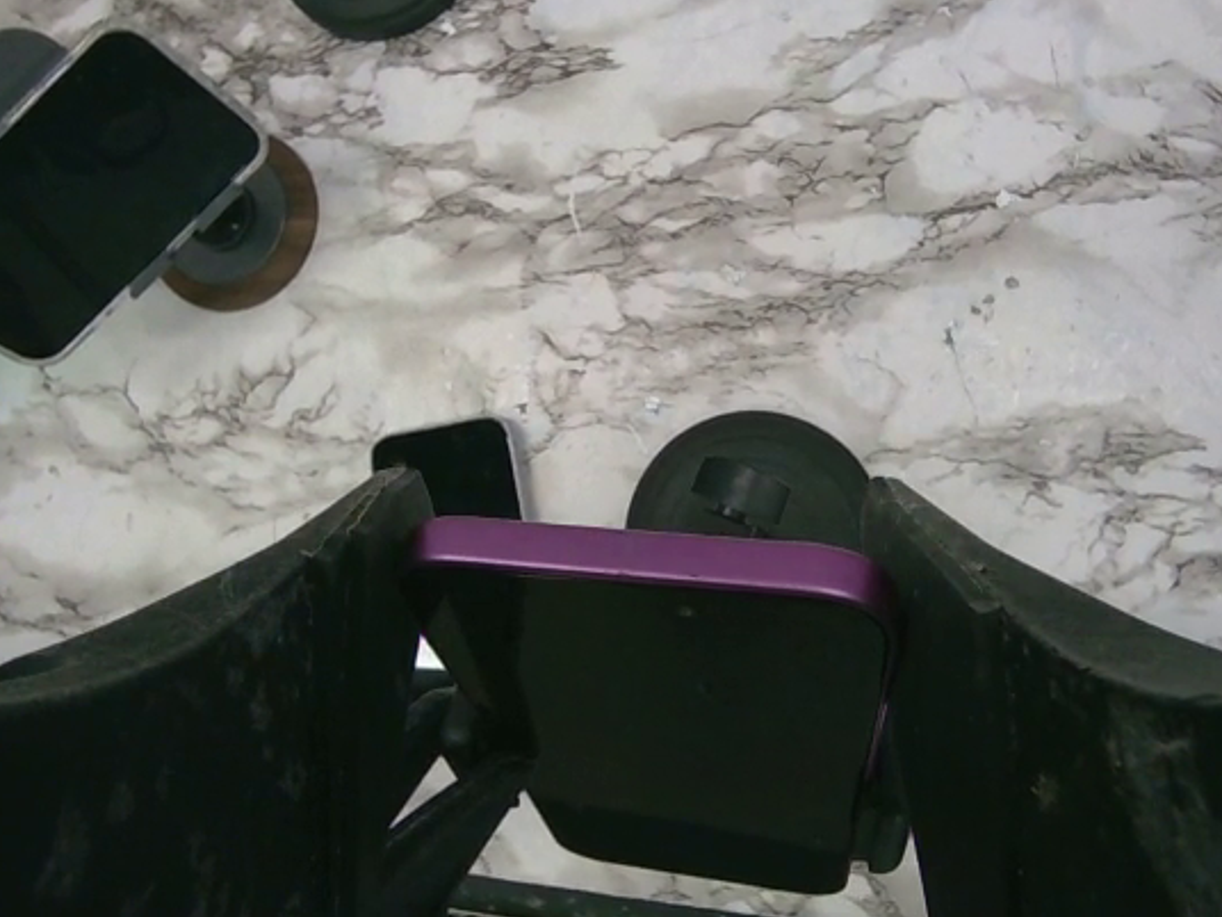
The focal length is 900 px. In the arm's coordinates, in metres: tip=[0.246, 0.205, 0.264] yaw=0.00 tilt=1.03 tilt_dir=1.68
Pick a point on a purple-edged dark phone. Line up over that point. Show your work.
Purple-edged dark phone: at (678, 721)
Going straight down, the gripper lands at: (649, 502)
Offset right in the picture ~ 0.004 m
Offset up in the picture ~ -0.036 m
Picture right, in the arm's axes = (cos(yaw), sin(yaw)) = (cos(0.00), sin(0.00)) = (1.000, 0.000)
Picture up, in the arm's axes = (-sin(yaw), cos(yaw)) = (0.000, 1.000)
Move = offset right * picture right + offset up * picture up = 0.004 * (1.000, 0.000) + (-0.036) * (0.000, 1.000) = (0.004, -0.036) m
Goal = tip + move = (0.246, 0.205) + (0.004, -0.036) = (0.250, 0.169) m
Distance to move = sqrt(0.004**2 + (-0.036)**2) = 0.036 m
Lined up before the move (within 0.02 m)? 0.036 >= 0.02, so no
